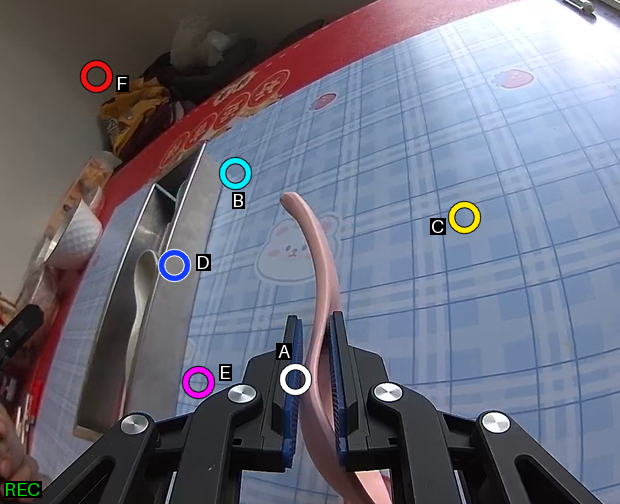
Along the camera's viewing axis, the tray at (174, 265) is 9.7 inches out.
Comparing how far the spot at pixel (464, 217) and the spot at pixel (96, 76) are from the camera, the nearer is the spot at pixel (464, 217).
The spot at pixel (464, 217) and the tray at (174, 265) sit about 7.9 inches from each other.
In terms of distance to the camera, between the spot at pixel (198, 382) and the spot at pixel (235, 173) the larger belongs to the spot at pixel (235, 173).
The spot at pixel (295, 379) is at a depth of 3.5 inches.
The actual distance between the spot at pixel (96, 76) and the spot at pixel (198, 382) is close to 51.6 inches.
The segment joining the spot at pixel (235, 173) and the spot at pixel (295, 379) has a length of 11.0 inches.
